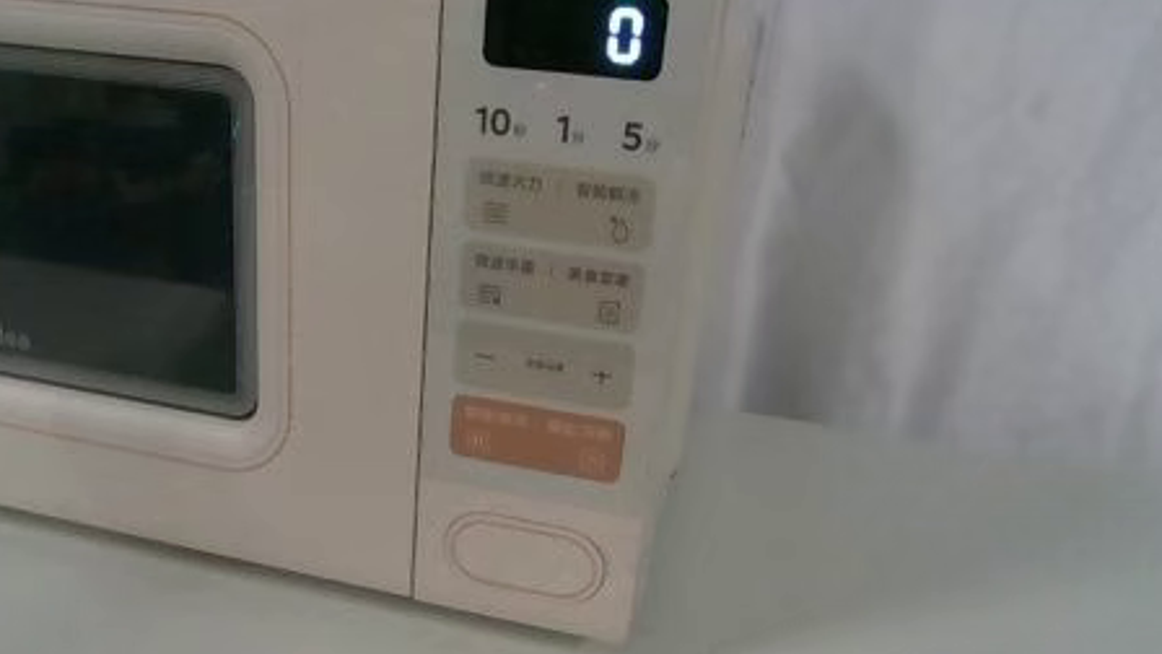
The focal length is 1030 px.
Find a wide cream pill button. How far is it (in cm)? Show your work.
Position in the image: (530, 551)
Endpoints: (446, 541), (603, 573)
Apparent size = sqrt((603 - 446)^2 + (573 - 541)^2) = 160 px
Physical size: about 5.7 cm
Distance = focal length * physical size / apparent size = 1030 * 5.7 / 160 = 36.7 cm
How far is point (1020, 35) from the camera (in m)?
0.568
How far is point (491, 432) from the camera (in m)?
0.344
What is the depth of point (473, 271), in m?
0.325
